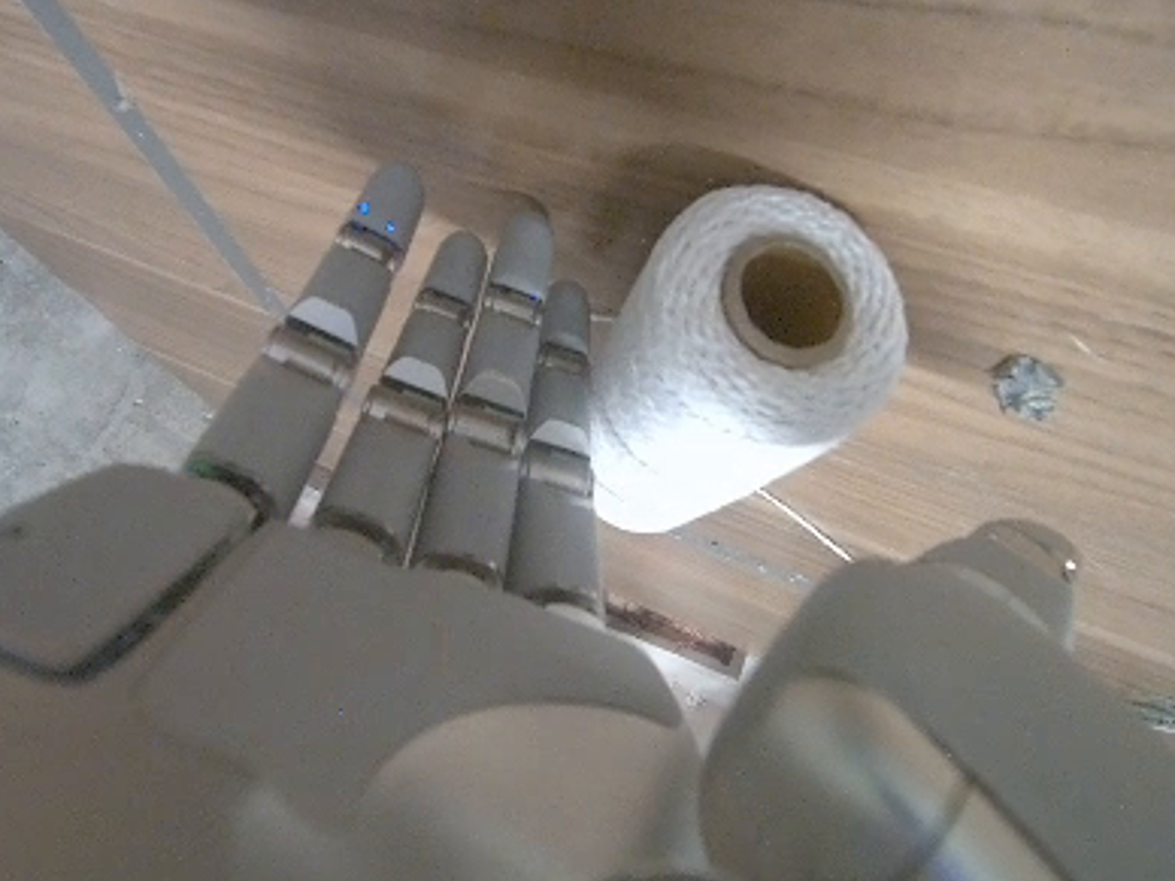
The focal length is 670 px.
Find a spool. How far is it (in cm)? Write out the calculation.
Position in the image: (749, 352)
Edges: (660, 237), (789, 470)
Size in the image = sqrt((789 - 660)**2 + (470 - 237)**2) = 266 px
True size ~ 4.6 cm
Distance from the camera = focal length * true size / size in the image = 670 * 4.6 / 266 = 11.6 cm
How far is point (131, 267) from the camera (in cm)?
36.7
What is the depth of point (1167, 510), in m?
0.169
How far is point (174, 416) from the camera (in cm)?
61.1
